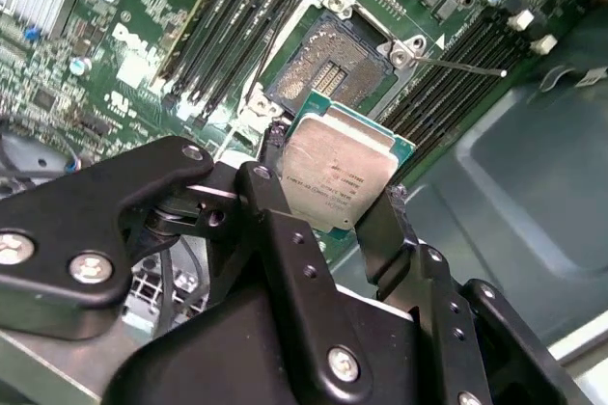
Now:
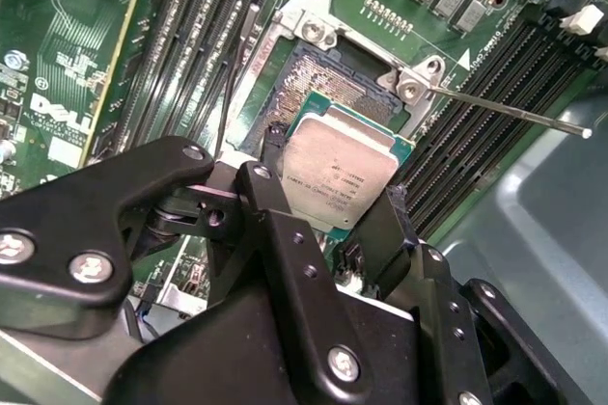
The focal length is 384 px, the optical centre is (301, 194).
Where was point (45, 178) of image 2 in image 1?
[110, 94]
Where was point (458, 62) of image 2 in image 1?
[436, 42]
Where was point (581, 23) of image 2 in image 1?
[519, 22]
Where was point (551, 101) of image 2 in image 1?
[499, 81]
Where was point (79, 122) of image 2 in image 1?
[147, 51]
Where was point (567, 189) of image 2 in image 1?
[504, 143]
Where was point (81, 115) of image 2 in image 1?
[150, 45]
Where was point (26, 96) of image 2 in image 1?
[111, 25]
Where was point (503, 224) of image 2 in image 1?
[457, 169]
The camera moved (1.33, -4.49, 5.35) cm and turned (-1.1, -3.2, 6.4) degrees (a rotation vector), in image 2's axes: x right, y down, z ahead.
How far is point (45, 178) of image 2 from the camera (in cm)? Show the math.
In image 1: (110, 94)
Lens distortion: small
Without the rotation = (110, 94) rotated by (1.1, 3.2, -6.4) degrees = (125, 109)
Parallax in x = 125 − 45 = 80 px
Pixels from centre = 125 − 301 = -176 px
Depth = (focal length × move right − pixels from centre × move ahead) / parallax = (384 × 1.33 − (-176) × 5.35) / 80 = (510.72 − (-941.6)) / 80 = 1452.32 / 80 = 18.2 cm
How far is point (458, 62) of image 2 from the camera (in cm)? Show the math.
In image 1: (436, 42)
Lens distortion: small
Without the rotation = (436, 42) rotated by (1.1, 3.2, -6.4) degrees = (443, 14)
Parallax in y = 14 − 62 = -48 px
Pixels from centre = 14 − 194 = -180 px
Depth = (focal length × move down − pixels from centre × move ahead) / parallax = (384 × (-4.49) − (-180) × 5.35) / (-48) = (-1724.16 − (-963)) / (-48) = -761.16 / (-48) = 15.9 cm
